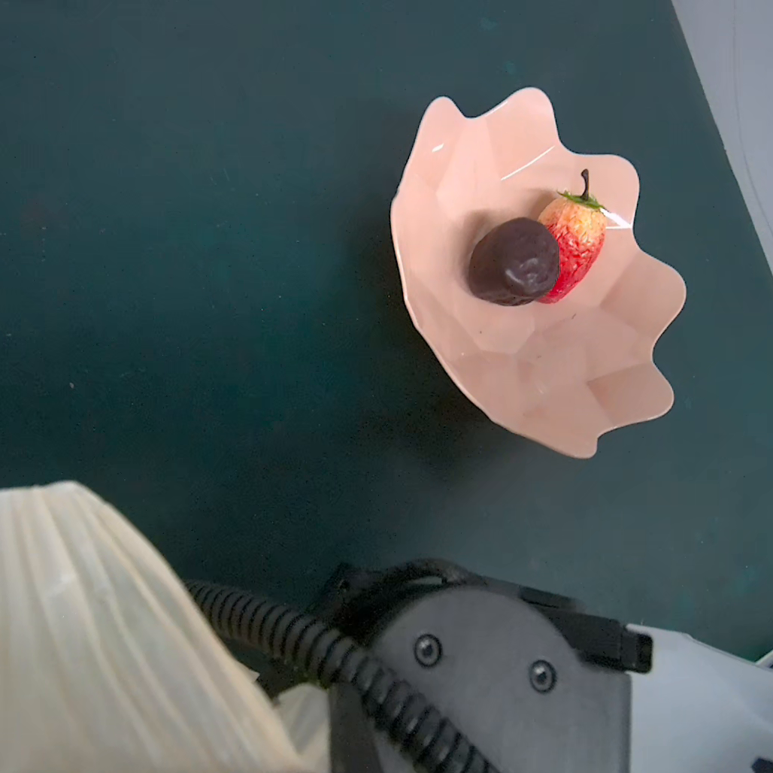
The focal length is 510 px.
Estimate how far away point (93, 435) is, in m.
0.274
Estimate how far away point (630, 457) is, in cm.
41.9
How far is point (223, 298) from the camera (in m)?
0.315
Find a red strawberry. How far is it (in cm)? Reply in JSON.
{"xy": [571, 217], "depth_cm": 35.6}
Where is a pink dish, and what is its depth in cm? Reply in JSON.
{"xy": [552, 368], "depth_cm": 37.9}
